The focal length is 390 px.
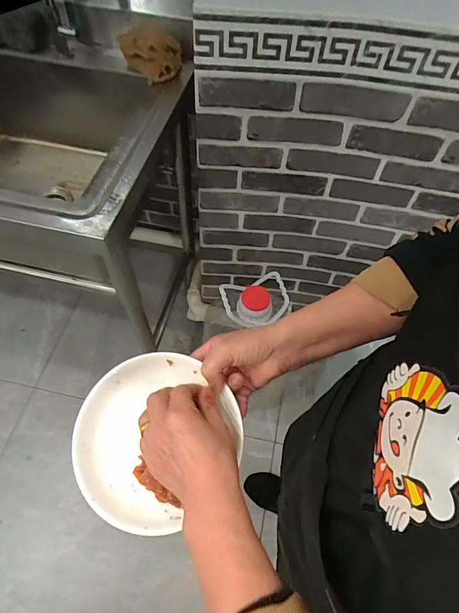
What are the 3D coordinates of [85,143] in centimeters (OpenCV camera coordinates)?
(-43.7, -49.7, 119.1)

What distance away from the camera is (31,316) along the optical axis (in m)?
1.51

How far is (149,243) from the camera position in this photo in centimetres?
157.0

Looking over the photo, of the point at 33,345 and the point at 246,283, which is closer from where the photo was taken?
the point at 246,283

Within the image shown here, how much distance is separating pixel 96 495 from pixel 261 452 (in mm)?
875

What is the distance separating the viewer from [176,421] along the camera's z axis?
1.160ft

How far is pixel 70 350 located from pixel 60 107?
2.554 feet

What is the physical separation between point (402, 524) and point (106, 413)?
0.33 m

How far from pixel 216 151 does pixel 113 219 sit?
35.2 centimetres

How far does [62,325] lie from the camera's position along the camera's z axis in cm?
149.1

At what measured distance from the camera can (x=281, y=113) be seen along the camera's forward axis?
2.585 feet

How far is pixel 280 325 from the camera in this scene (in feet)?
1.35

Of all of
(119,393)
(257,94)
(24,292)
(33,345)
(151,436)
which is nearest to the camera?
(151,436)

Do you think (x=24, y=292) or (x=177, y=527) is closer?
(x=177, y=527)

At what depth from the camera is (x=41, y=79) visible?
103.6cm

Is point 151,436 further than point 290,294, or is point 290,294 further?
point 290,294

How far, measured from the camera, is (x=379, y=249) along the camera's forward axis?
104.8 cm

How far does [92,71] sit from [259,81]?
1.631ft

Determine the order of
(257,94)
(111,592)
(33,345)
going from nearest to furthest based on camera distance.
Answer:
1. (257,94)
2. (111,592)
3. (33,345)

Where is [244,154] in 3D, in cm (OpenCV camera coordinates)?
(3.4, -34.1, 87.8)

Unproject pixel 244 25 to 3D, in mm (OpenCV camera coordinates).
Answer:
(26, -498, 693)

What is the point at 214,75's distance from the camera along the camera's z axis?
76.4 centimetres

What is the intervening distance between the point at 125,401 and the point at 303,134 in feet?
2.16
